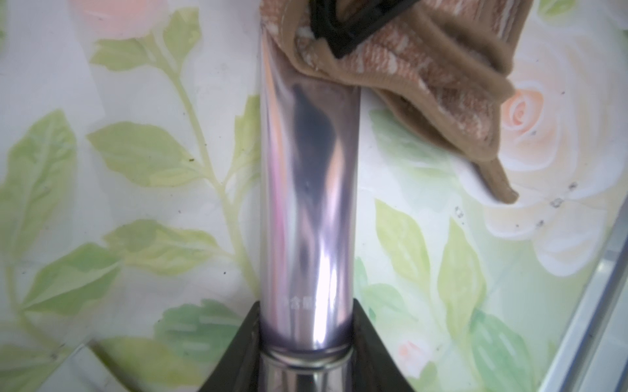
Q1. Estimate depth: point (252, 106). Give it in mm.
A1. 104

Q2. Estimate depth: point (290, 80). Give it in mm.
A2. 90

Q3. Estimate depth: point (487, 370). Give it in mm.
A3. 107

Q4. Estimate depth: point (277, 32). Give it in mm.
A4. 90

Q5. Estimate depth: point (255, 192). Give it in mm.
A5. 101

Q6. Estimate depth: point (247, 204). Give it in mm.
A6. 100

